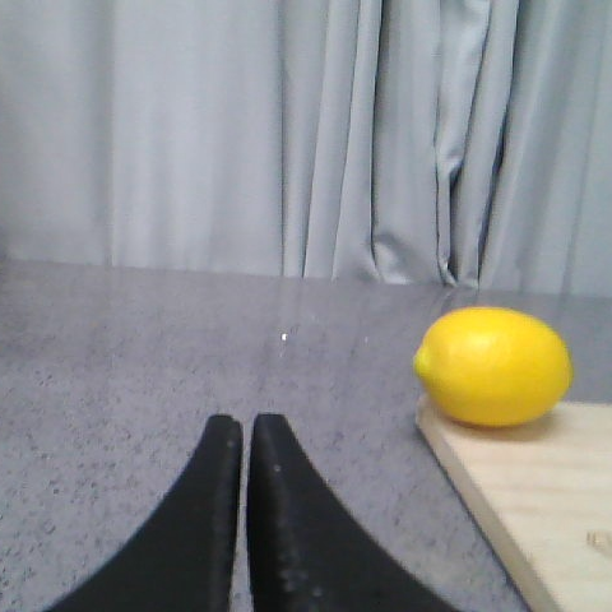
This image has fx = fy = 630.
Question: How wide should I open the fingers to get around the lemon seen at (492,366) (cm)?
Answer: 8.2

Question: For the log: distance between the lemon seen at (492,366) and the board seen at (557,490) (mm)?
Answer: 64

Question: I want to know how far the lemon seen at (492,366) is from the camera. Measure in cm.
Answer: 32.6

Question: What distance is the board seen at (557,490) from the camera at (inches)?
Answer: 11.8

